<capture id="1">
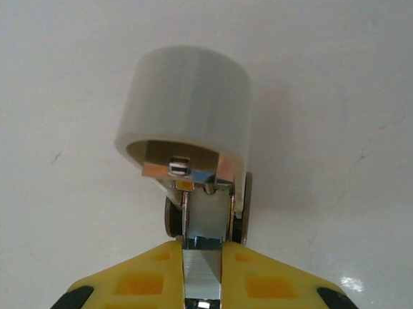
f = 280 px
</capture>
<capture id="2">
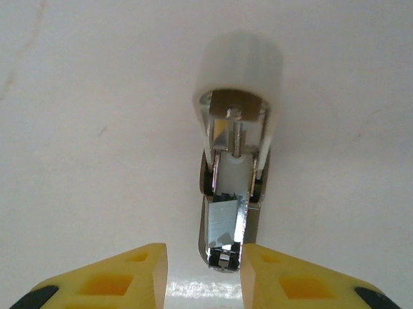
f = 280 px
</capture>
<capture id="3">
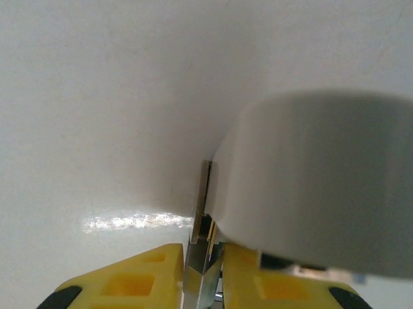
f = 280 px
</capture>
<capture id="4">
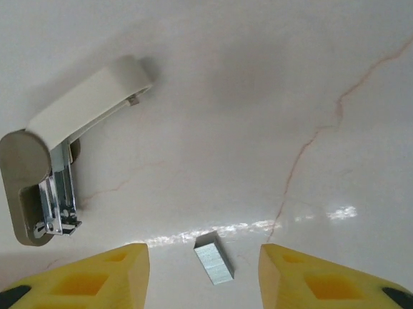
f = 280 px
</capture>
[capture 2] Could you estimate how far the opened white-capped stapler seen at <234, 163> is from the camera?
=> 11.3 cm
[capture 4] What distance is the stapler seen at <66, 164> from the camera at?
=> 14.3 cm
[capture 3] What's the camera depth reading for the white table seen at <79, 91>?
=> 9.0 cm
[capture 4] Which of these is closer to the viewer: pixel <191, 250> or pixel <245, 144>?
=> pixel <245, 144>
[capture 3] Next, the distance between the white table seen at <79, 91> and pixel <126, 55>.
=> 2.0 cm
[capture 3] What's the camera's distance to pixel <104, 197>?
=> 10.4 cm
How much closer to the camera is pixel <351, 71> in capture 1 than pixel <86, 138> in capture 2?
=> 4.9 cm
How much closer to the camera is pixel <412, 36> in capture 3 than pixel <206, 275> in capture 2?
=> 6.7 cm
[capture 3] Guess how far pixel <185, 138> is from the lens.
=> 9.4 cm
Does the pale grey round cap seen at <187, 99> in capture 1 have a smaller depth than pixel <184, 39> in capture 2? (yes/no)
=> yes
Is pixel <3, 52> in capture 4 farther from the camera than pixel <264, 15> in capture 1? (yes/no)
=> yes
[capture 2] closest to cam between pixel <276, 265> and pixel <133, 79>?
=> pixel <276, 265>
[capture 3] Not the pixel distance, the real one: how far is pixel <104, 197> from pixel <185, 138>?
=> 4.0 cm
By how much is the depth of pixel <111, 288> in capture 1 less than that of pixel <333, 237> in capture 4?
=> 7.9 cm
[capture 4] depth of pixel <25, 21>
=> 13.3 cm
